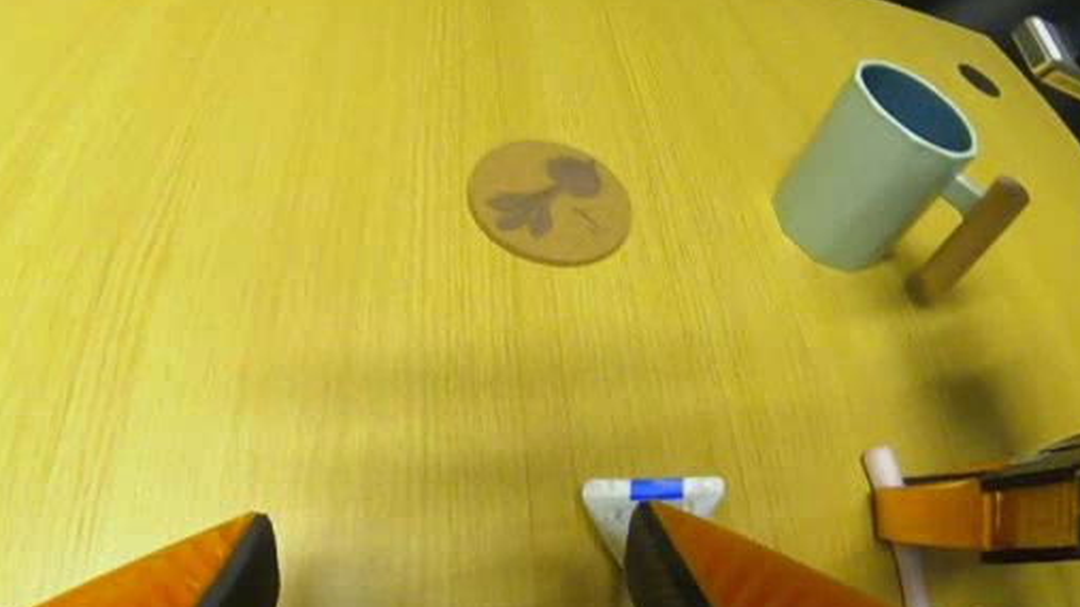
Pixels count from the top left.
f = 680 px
Given that the cup won't move, must the coaster at column 548, row 199 go left or right to reach it?
Answer: right
Is the coaster at column 548, row 199 wider than 11 centimetres in width?
Answer: No.
